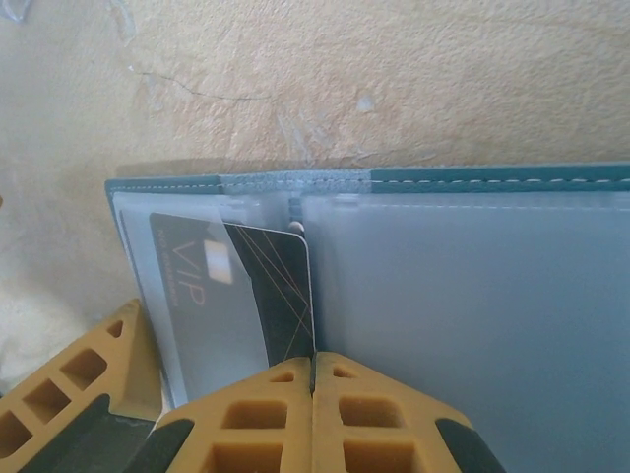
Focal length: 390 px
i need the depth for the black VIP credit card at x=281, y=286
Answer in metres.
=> 0.095 m
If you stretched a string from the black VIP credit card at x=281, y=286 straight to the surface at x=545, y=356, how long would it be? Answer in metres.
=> 0.057 m
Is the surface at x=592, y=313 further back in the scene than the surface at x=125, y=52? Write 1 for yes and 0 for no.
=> 0
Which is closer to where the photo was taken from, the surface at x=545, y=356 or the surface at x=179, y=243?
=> the surface at x=545, y=356
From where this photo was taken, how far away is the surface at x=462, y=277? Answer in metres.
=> 0.073 m
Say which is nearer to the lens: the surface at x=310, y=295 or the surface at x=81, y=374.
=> the surface at x=310, y=295
